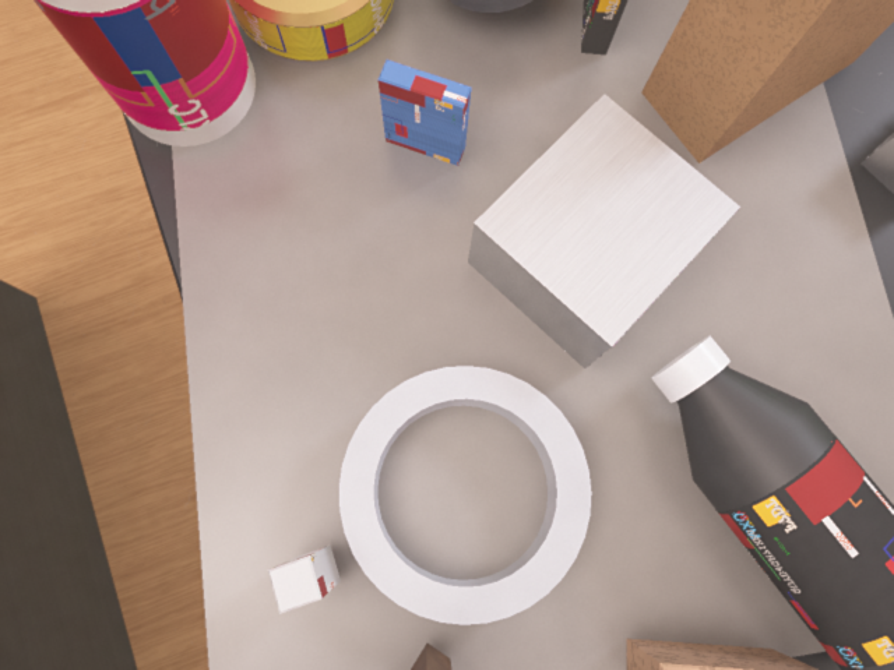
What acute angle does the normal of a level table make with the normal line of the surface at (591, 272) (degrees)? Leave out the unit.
0
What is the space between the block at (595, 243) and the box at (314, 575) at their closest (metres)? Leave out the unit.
0.14
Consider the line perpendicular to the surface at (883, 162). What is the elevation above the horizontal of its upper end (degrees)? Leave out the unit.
0
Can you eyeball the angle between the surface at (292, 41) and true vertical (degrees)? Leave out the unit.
0
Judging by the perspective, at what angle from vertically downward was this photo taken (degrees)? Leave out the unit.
13
